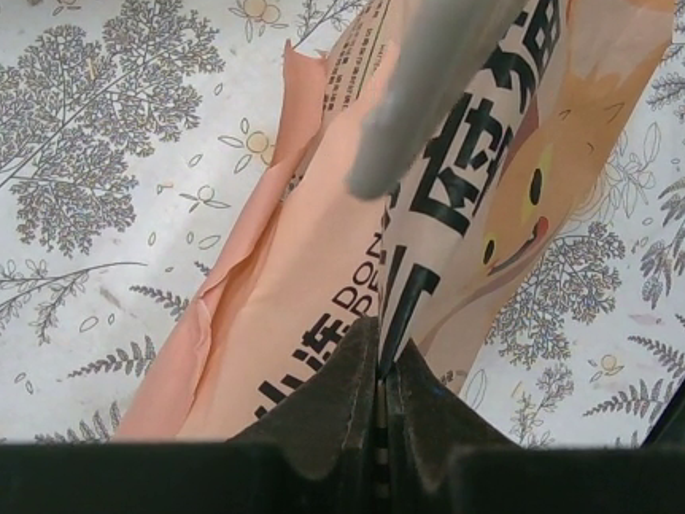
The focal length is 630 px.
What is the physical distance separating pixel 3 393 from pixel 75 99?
12.5 centimetres

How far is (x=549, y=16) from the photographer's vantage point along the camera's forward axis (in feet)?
0.407

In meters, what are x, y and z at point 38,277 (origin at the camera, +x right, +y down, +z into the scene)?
(-0.125, 0.009, 0.266)

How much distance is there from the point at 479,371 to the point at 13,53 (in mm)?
243

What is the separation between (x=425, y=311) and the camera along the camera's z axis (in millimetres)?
116

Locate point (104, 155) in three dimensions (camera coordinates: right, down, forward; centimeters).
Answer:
(-10.0, -4.3, 27.1)

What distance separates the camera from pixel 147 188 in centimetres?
27.2

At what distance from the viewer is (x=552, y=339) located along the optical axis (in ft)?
0.946

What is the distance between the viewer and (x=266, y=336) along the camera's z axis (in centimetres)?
16.1

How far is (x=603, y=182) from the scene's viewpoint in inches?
11.61

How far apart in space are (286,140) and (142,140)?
0.212 feet

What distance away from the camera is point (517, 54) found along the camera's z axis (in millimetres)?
119

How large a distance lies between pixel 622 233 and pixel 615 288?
0.027 metres

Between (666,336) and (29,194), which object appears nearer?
(29,194)

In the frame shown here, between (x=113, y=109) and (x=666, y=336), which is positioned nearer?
(x=113, y=109)

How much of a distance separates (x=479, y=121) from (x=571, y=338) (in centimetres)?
20.3

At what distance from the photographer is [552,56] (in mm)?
140

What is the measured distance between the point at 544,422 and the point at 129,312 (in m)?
0.193

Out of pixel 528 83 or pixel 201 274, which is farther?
pixel 201 274

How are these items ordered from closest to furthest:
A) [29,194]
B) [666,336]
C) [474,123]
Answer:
[474,123] → [29,194] → [666,336]

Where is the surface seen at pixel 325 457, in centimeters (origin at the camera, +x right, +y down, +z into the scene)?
(-0.2, 2.3, 7.3)

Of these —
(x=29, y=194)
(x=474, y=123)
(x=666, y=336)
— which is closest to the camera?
(x=474, y=123)

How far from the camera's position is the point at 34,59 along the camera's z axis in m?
0.270
